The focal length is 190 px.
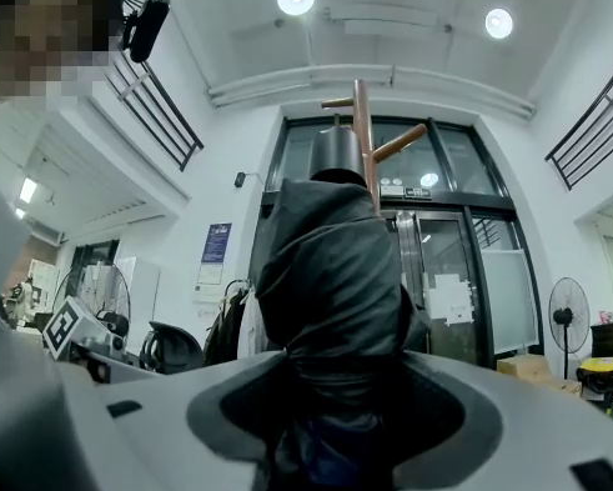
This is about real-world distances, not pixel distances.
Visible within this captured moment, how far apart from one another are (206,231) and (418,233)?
2317 millimetres

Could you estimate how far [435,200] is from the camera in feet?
6.174

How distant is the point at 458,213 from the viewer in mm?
1824

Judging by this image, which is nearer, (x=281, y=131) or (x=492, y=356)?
(x=492, y=356)

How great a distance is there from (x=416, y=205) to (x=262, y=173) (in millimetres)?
1929

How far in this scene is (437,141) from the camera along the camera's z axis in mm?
2336

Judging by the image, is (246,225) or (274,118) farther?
(274,118)

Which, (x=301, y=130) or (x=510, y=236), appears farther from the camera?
(x=301, y=130)

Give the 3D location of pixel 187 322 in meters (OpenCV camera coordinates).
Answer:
(-1.205, 0.736, 1.692)

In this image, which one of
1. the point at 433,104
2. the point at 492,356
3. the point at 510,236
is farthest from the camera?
the point at 433,104

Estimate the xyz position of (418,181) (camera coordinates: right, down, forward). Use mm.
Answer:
(1505, -912, 2248)

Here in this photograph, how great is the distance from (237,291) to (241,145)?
207.4 cm

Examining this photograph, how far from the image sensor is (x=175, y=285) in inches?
74.22

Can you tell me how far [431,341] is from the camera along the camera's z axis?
54.21 inches

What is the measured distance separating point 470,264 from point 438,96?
9.668 feet

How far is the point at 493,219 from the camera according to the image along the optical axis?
5.796 feet

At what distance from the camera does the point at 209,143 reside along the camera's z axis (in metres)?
2.765

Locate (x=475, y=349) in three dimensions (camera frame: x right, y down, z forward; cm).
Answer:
(166.2, 104.0, 125.9)

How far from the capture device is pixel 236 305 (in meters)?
1.389

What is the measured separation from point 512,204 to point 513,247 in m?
0.628

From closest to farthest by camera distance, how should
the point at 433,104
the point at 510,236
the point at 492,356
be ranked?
the point at 492,356 < the point at 510,236 < the point at 433,104

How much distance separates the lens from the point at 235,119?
9.524 feet

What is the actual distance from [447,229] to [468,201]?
52.0 centimetres
